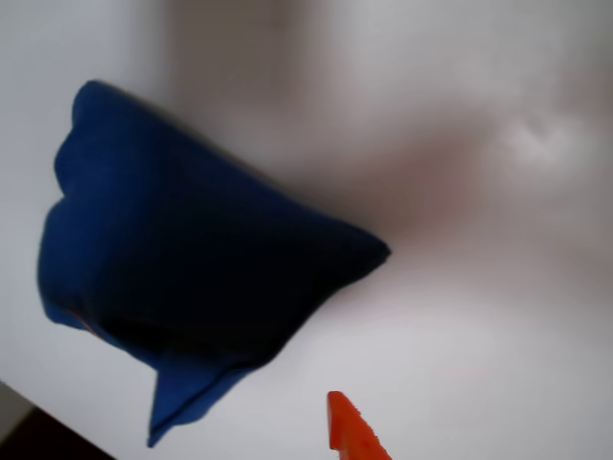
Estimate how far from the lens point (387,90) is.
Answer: Approx. 3.6 in
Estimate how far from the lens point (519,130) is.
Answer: Approx. 3.5 in
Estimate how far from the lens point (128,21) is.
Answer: Approx. 3.8 in
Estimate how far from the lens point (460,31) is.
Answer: Approx. 3.2 in
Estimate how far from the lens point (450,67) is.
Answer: Approx. 3.4 in
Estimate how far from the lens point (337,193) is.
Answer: Approx. 4.2 in
